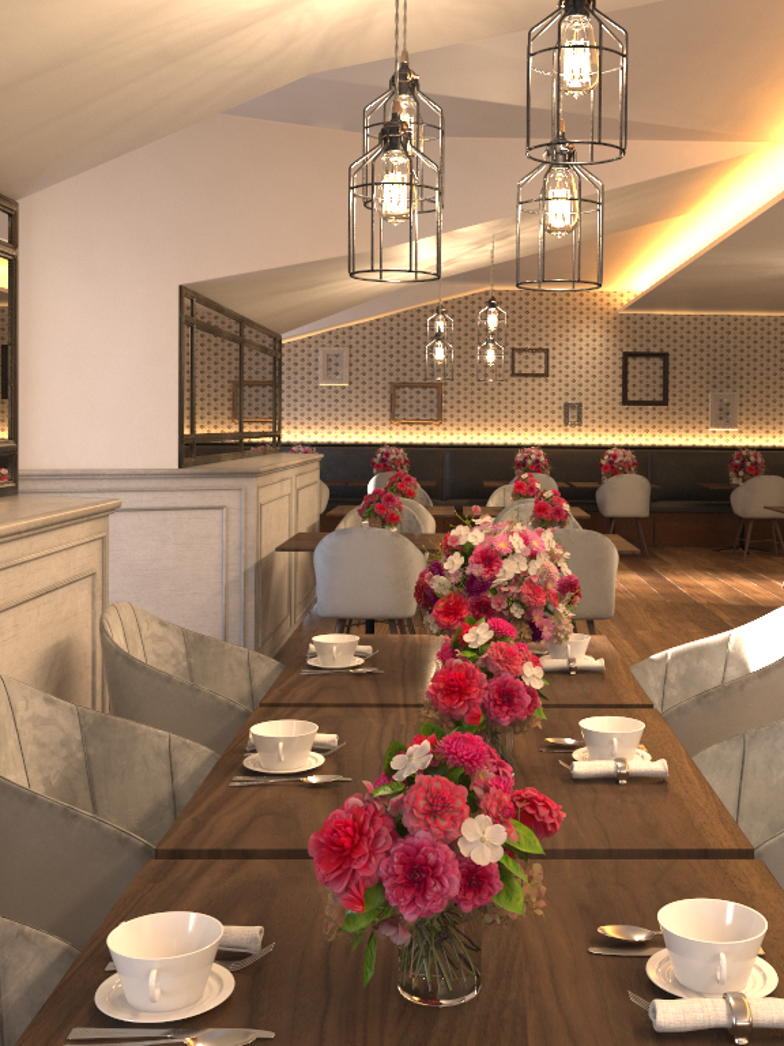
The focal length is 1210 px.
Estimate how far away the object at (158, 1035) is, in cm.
124.4
